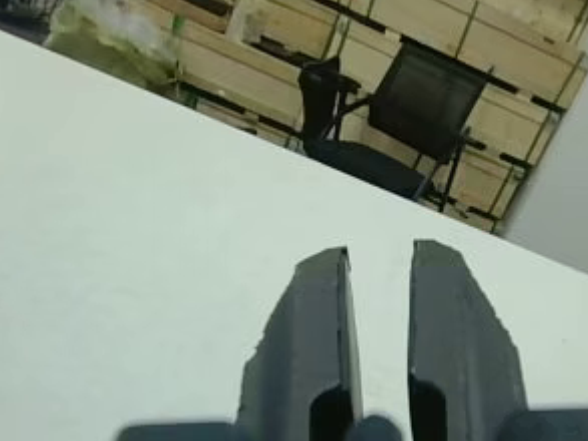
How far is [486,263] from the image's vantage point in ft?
1.819

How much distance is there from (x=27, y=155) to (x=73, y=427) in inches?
9.94

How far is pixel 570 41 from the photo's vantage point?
2548 millimetres

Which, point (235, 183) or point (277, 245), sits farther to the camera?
point (235, 183)

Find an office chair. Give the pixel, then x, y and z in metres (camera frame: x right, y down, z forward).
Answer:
(410,109), at (0.458, -0.438, 2.357)

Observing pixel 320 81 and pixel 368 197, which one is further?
pixel 320 81

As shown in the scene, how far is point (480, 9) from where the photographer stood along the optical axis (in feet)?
8.476

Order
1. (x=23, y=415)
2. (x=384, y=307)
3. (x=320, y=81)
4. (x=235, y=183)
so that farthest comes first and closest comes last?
(x=320, y=81) > (x=235, y=183) > (x=384, y=307) > (x=23, y=415)

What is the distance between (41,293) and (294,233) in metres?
0.200

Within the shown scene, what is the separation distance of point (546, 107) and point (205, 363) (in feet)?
8.539

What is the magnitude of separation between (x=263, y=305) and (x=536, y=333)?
225 millimetres

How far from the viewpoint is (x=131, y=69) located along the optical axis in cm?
242.1

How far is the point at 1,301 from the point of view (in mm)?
263

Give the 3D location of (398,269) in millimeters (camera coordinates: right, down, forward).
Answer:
(79, 37, 449)

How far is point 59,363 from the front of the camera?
0.238 m

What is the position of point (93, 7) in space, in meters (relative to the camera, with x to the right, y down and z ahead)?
(-0.734, -0.790, 2.474)

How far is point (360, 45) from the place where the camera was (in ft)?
9.036

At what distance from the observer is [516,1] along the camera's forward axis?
2.597 meters
